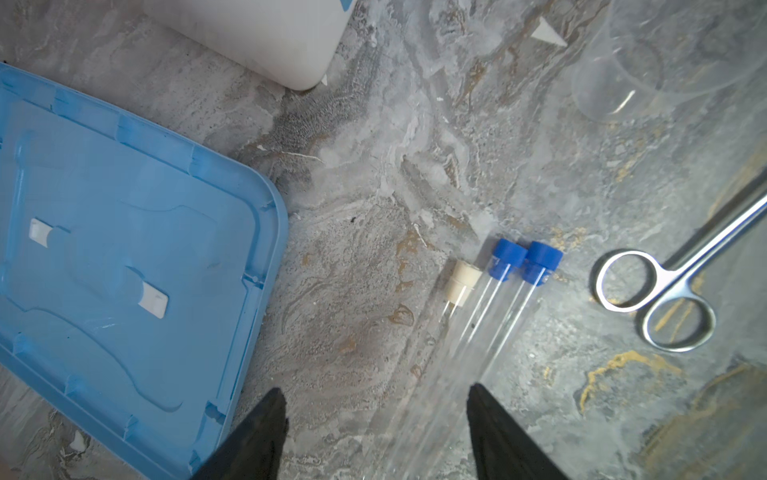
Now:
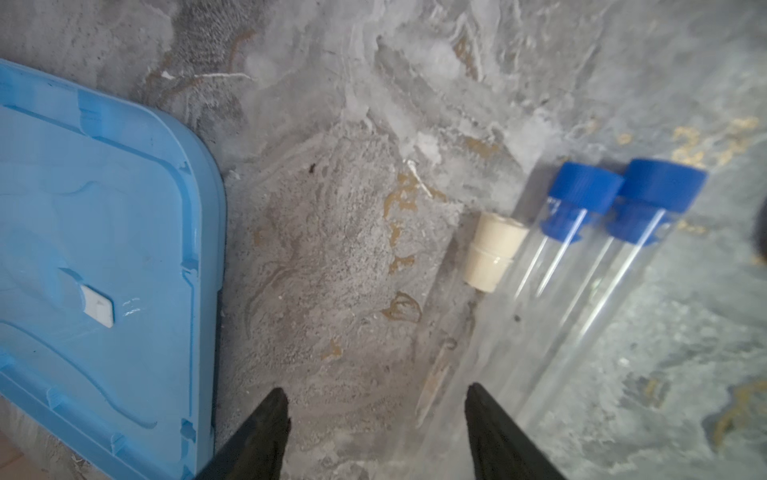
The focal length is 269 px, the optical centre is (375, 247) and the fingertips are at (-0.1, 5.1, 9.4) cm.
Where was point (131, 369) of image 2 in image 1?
[168, 356]
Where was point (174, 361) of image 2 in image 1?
[214, 349]
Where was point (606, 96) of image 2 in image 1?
[519, 206]
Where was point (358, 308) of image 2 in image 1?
[371, 314]
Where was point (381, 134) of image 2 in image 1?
[400, 206]
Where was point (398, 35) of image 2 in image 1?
[415, 156]
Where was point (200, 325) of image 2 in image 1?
[252, 321]
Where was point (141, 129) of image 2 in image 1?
[233, 176]
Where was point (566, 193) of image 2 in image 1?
[501, 254]
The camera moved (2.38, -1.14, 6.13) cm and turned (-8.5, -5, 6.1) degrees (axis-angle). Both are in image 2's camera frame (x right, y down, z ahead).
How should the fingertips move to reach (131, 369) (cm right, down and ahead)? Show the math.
Same point in image 1: (168, 356)
Lens distortion: small
Without the rotation = (168, 356) rotated by (8.5, 5, -6.1) degrees = (221, 325)
Shift in x = 221 - 131 = 90 px
Pixels from centre = 221 - 375 = -154 px
Depth = (focal length × move right - pixels from centre × move ahead) / shift = (269 × 2.38 - (-154) × 6.13) / 90 = (640.22 - (-944.02)) / 90 = 1584.24 / 90 = 17.6 cm
Right of the camera ≈ -16.0 cm
Down from the camera ≈ 7.5 cm
Offset = (right, down, depth) - fingertips = (-16.0, 7.5, 17.6) - (-0.1, 5.1, 9.4) = (-15.9, 2.4, 8.2) cm
Would closing now pinch that exact spot? no
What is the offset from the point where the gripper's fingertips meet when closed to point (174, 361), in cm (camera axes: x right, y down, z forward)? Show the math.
Same point in image 1: (214, 349)
Lens distortion: small
Without the rotation = (214, 349) rotated by (8.5, 5, -6.1) degrees = (259, 316)
Shift in x = 259 - 174 = 85 px
Pixels from centre = 259 - 375 = -116 px
Depth = (focal length × move right - pixels from centre × move ahead) / shift = (269 × 2.38 - (-116) × 6.13) / 85 = (640.22 - (-711.08)) / 85 = 1351.3 / 85 = 15.9 cm
Right of the camera ≈ -11.9 cm
Down from the camera ≈ 6.3 cm
Offset = (right, down, depth) - fingertips = (-11.9, 6.3, 15.9) - (-0.1, 5.1, 9.4) = (-11.8, 1.2, 6.5) cm
Would closing now pinch that exact spot? no
